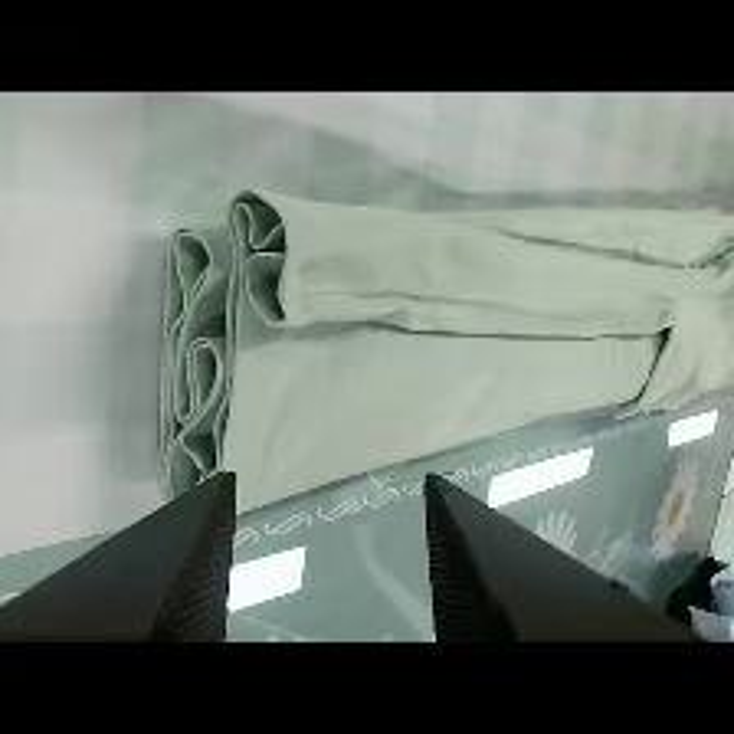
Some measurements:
> point 345,191 vs point 83,522, which is further away
point 345,191
> What's the distance from my viewpoint to point 99,332 (centimeters)?
26.8 centimetres
> Give me the range from the camera to point 617,476. Measure in centimeters.
68.0 centimetres
> Estimate depth: point 385,470. Measure in centimeters.
41.6 centimetres
> Depth check: which is nearer the camera, point 571,460 or point 178,296?
point 178,296
